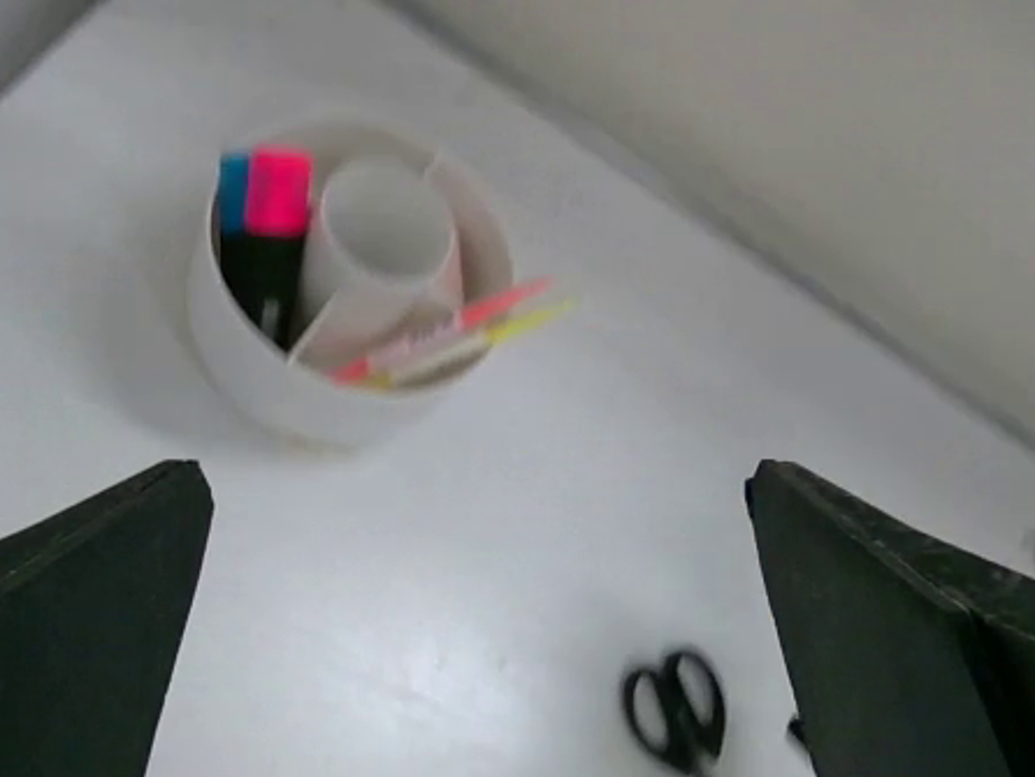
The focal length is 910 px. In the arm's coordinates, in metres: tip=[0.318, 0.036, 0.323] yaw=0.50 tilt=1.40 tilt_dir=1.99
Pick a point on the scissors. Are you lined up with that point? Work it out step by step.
Scissors: pixel (681, 738)
Spot straight below the gripper: (193, 715)
Gap right in the picture ≈ 0.255 m
Gap up in the picture ≈ 0.002 m
Picture right, in the arm's axes = (cos(yaw), sin(yaw)) = (cos(0.50), sin(0.50)) = (0.878, 0.479)
Picture up, in the arm's axes = (-sin(yaw), cos(yaw)) = (-0.479, 0.878)
Move = gap right × picture right + gap up × picture up = 0.255 × (0.878, 0.479) + 0.002 × (-0.479, 0.878) = (0.223, 0.124) m
Goal = tip + move = (0.318, 0.036) + (0.223, 0.124) = (0.541, 0.160) m
Length of the move = √(0.223² + 0.124²) = 0.255 m
Lined up (within 0.02 m)? 0.255 ≥ 0.02, so no
